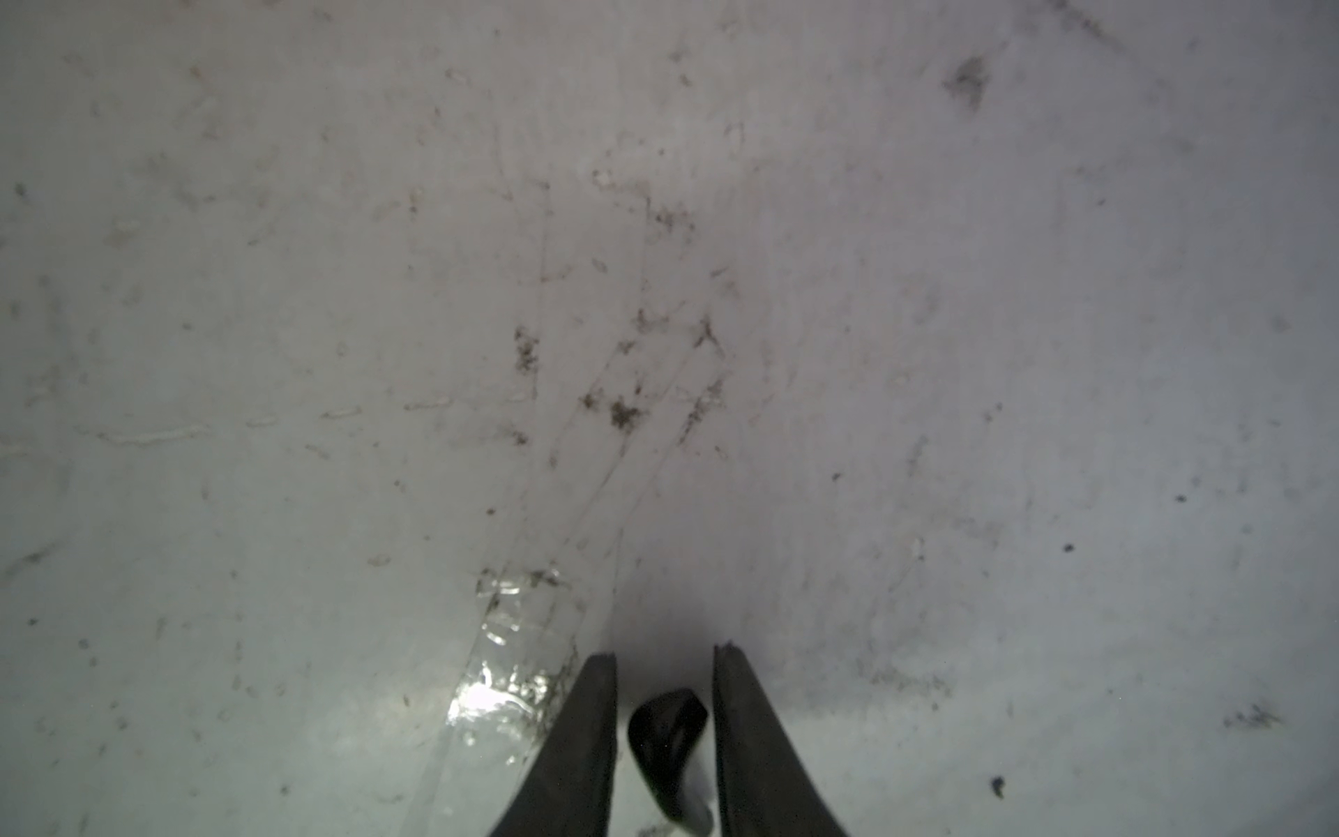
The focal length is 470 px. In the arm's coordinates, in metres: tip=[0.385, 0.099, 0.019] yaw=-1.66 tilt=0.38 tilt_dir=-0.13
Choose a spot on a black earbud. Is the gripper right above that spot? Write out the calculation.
Black earbud: pixel (667, 731)
Going straight down, the gripper lands at: (655, 660)
Gap right in the picture: about 0.002 m
Gap up in the picture: about -0.011 m
Picture right, in the arm's axes = (cos(yaw), sin(yaw)) = (cos(-1.66), sin(-1.66)) = (-0.089, -0.996)
Picture up, in the arm's axes = (-sin(yaw), cos(yaw)) = (0.996, -0.089)
Move = gap right * picture right + gap up * picture up = 0.002 * (-0.089, -0.996) + (-0.011) * (0.996, -0.089) = (-0.011, -0.001) m
Goal = tip + move = (0.385, 0.099) + (-0.011, -0.001) = (0.374, 0.098) m
Distance to move = sqrt((-0.011)^2 + (-0.001)^2) = 0.011 m
Lined up (within 0.02 m)? 0.011 < 0.02, so yes
